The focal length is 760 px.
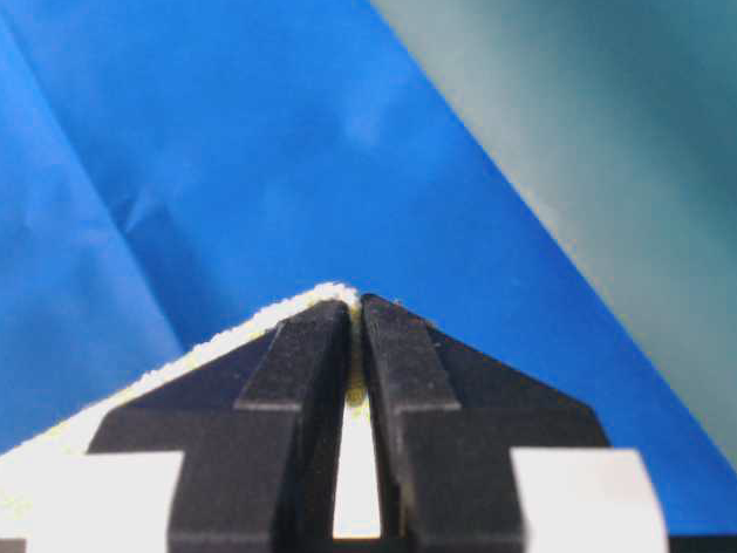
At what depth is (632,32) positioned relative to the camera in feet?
1.074

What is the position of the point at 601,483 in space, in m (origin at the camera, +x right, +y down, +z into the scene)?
(0.024, 0.021, 0.077)

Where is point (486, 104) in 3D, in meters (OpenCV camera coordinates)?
(0.050, -0.073, 0.326)

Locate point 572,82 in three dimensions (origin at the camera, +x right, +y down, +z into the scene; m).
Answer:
(0.085, -0.081, 0.321)

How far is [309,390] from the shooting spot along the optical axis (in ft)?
0.314

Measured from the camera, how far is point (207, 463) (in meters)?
0.078

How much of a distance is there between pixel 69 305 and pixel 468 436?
10.13 inches

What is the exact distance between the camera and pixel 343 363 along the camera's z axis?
13.3 cm

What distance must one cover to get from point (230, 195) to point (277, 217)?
0.023 meters

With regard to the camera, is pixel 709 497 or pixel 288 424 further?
pixel 709 497

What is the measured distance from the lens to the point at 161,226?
0.316 m

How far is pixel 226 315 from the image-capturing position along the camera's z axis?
0.303m

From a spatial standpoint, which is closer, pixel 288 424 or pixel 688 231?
pixel 288 424

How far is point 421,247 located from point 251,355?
21.0 centimetres

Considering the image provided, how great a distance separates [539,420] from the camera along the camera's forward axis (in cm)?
8.5

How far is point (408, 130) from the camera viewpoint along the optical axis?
0.335 m

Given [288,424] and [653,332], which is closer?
[288,424]

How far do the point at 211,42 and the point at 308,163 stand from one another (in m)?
0.078

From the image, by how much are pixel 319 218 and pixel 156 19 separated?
5.06 inches

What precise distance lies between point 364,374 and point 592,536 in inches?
2.85

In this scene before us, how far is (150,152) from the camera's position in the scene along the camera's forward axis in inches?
12.97
